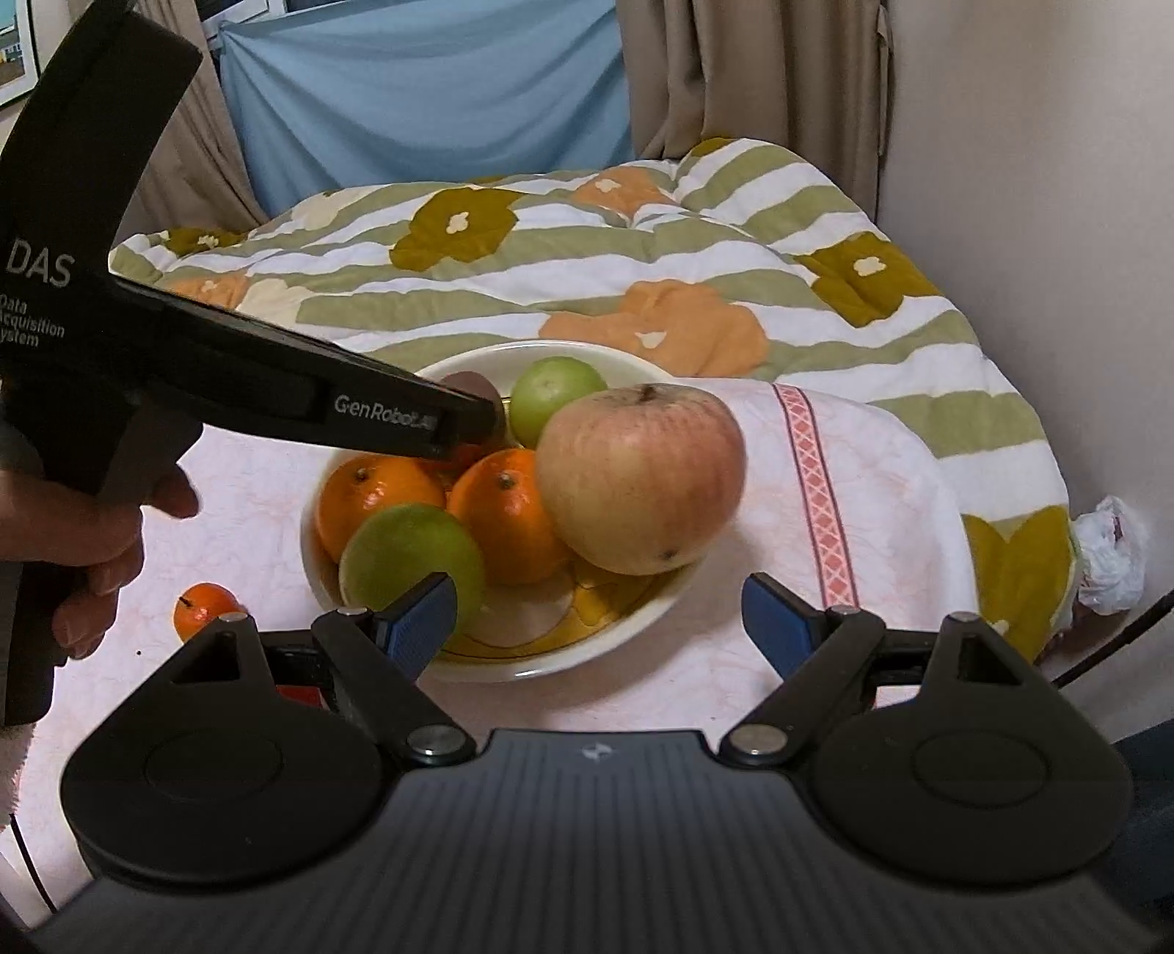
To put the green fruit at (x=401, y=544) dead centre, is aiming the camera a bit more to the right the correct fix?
no
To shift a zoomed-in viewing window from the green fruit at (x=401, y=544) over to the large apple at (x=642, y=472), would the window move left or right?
right
